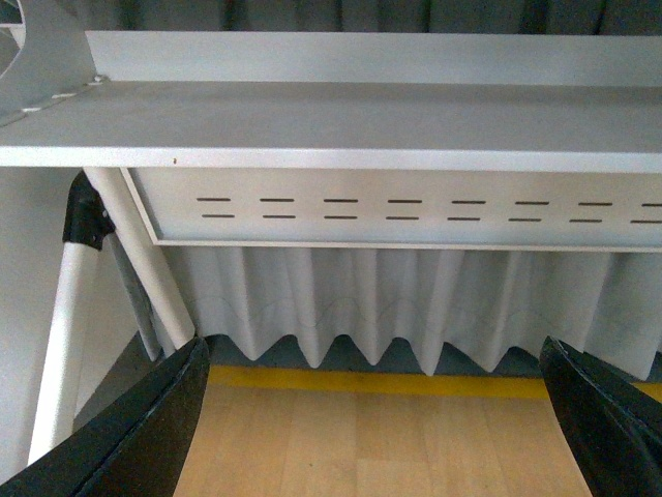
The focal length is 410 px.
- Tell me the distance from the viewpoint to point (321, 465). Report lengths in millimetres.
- Estimated at 676 millimetres.
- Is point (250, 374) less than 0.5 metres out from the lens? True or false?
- false
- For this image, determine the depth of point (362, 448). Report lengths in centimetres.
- 70.6 centimetres or so.
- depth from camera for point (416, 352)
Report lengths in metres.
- 0.772 metres or so.
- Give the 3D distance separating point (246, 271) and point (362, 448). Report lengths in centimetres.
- roughly 36.3 centimetres
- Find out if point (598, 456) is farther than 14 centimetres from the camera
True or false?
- false
